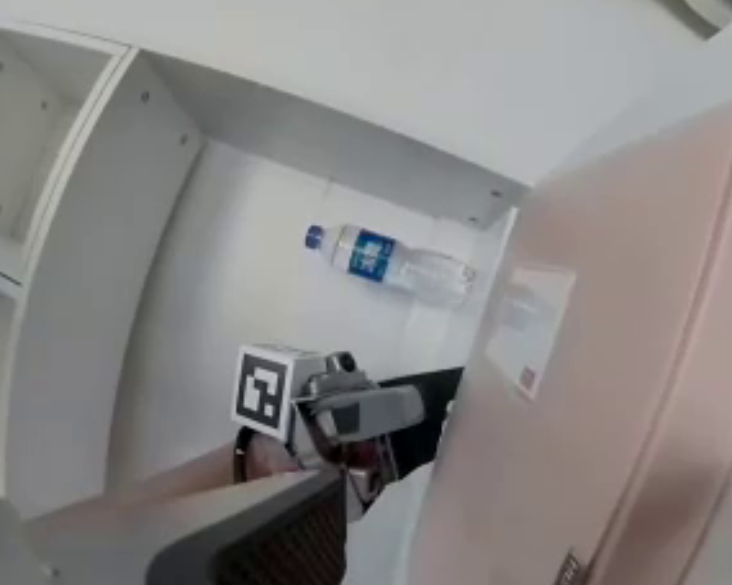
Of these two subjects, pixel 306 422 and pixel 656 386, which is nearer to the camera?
pixel 656 386

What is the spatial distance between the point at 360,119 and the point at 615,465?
417mm

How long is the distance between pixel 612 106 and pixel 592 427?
2.628ft

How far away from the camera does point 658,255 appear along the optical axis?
92 mm

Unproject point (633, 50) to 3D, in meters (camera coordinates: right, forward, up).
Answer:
(0.540, 0.640, 0.568)

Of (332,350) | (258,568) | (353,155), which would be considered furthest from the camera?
(332,350)

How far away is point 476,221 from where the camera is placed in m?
0.596

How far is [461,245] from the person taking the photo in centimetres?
62.8

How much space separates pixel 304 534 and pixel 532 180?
0.424 metres

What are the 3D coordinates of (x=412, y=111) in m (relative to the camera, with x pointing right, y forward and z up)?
(0.064, 0.658, 0.315)

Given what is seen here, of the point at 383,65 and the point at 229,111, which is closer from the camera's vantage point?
the point at 229,111

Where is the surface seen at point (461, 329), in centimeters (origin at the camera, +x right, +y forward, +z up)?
(12.3, 51.3, -5.0)

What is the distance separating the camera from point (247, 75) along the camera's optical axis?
42.4 centimetres

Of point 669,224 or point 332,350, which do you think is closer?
point 669,224

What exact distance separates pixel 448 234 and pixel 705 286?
0.573 m

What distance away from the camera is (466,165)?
42.4cm

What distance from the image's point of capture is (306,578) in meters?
0.075

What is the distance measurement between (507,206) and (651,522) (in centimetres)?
46.3

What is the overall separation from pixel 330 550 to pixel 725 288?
0.386 ft

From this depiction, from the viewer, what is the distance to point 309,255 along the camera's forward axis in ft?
2.201

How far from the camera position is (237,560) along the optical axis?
0.058 metres

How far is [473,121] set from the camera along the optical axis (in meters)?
0.652

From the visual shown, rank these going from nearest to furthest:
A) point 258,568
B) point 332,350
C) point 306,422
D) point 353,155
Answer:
point 258,568
point 306,422
point 353,155
point 332,350
